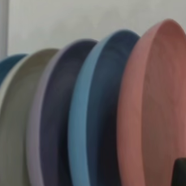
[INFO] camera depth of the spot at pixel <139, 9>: 456mm.
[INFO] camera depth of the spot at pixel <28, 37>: 525mm.
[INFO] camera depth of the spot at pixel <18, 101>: 280mm.
